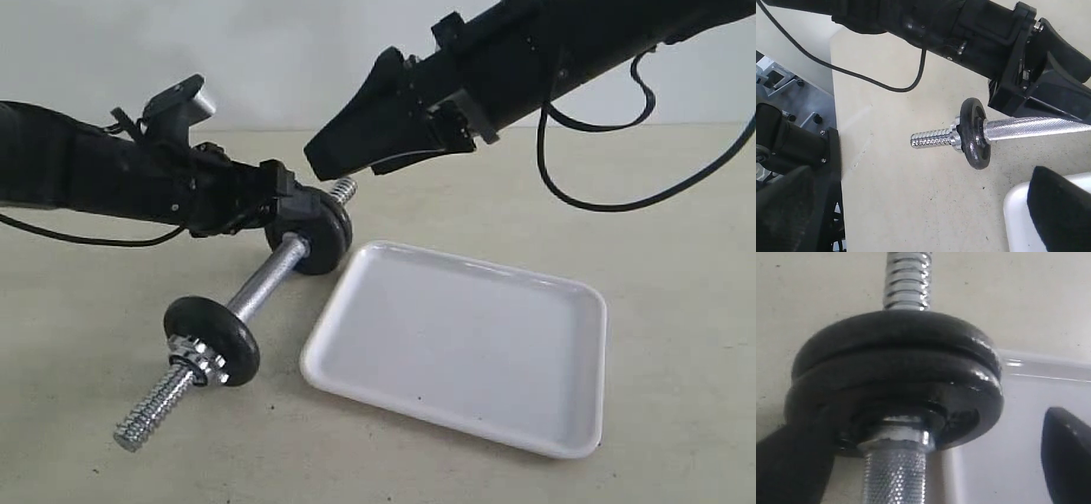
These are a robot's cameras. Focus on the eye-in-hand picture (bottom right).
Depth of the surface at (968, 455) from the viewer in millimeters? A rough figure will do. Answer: I'd say 229 mm.
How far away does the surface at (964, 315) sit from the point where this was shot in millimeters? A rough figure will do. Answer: Roughly 267 mm from the viewpoint.
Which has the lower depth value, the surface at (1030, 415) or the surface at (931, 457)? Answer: The surface at (931, 457) is closer to the camera.
